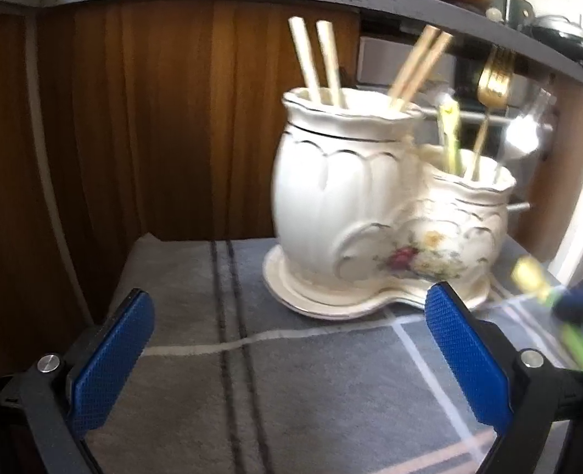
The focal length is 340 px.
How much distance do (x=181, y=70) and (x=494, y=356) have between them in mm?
444

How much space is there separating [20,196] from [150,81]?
0.747ft

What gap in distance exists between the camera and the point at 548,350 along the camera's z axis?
0.21 metres

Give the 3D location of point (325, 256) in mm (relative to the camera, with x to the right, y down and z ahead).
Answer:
(20, 12, 201)

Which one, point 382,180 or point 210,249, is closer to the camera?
point 382,180

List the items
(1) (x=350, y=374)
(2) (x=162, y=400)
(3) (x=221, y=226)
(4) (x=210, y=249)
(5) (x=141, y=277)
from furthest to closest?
(3) (x=221, y=226) > (4) (x=210, y=249) > (5) (x=141, y=277) > (1) (x=350, y=374) > (2) (x=162, y=400)

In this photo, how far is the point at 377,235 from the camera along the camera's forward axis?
0.19m

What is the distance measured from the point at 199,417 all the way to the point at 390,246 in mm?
150

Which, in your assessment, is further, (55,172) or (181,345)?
(55,172)

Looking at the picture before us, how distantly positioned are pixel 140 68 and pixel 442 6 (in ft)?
1.52

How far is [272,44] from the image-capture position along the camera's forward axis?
1.315 feet

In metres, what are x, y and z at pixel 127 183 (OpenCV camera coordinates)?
(-0.238, -0.072, 0.443)

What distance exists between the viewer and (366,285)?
8.82 inches

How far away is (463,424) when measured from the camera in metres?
0.17

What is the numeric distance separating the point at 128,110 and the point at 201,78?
108 mm

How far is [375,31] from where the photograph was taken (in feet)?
1.47

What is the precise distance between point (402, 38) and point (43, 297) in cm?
67.7

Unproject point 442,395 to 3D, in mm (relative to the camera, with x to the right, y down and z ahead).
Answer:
(96, 105, 187)

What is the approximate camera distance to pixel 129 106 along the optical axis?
38.8 cm

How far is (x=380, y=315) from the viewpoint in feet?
0.82

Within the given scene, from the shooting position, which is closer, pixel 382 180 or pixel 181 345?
pixel 382 180

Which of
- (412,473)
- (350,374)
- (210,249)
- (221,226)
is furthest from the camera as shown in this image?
(221,226)

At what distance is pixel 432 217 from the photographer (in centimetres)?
19.7
